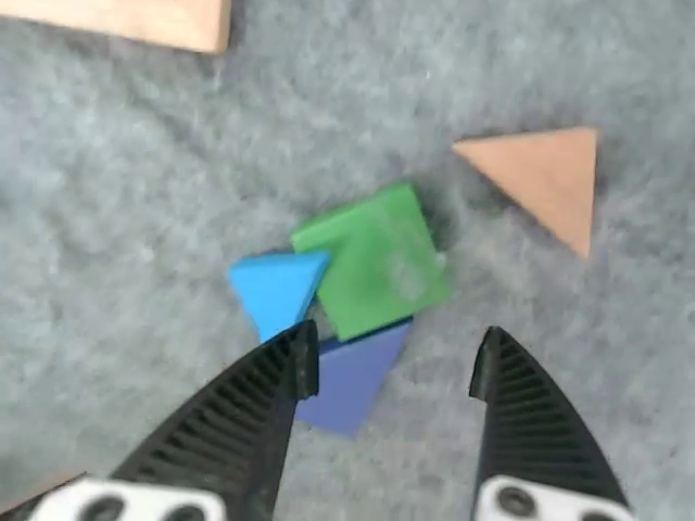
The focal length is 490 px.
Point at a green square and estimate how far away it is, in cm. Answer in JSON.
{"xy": [380, 259], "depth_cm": 13.8}
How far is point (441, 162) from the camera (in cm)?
13.4
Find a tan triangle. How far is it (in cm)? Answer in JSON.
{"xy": [543, 179], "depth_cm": 12.8}
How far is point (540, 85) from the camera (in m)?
0.12
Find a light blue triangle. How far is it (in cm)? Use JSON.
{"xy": [277, 287], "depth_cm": 13.7}
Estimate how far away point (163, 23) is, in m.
0.11
